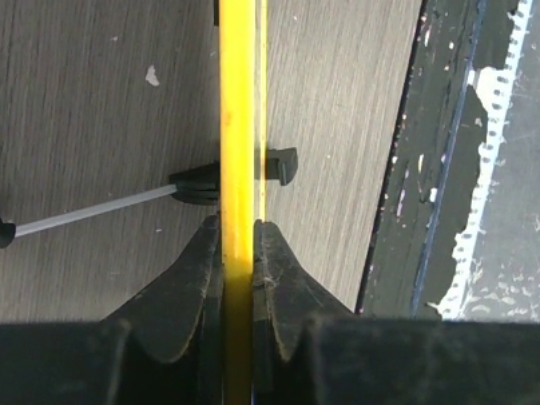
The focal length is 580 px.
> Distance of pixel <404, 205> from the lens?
43.5 cm
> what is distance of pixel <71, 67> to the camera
26.0 cm
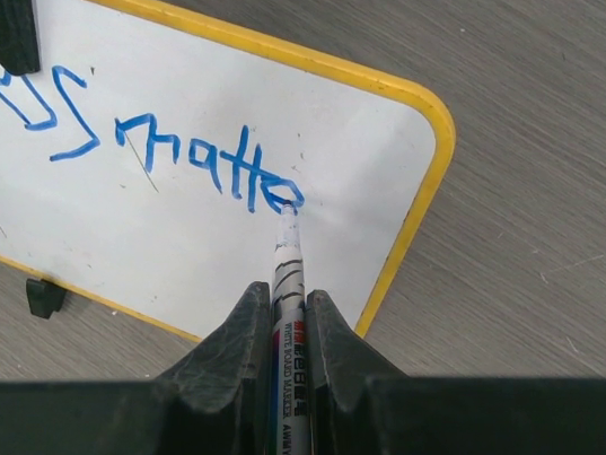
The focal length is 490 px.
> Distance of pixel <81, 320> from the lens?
34.0 cm
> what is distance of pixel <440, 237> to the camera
33.4 cm
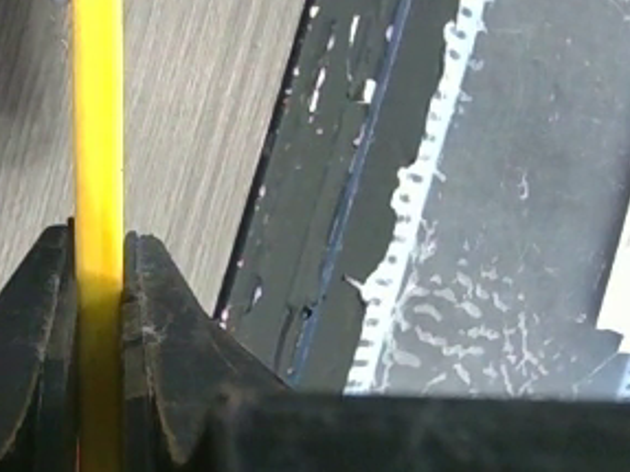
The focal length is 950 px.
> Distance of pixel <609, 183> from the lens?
67.7 cm
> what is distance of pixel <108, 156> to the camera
10.8 cm
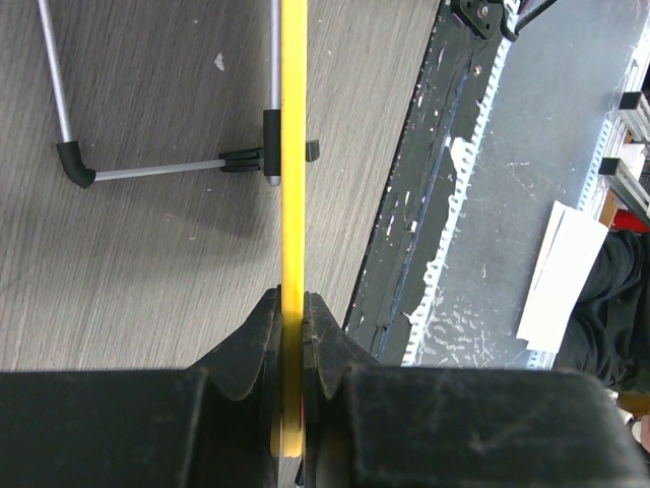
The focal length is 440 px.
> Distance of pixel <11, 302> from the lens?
22.8 cm
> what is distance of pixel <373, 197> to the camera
40.7 cm
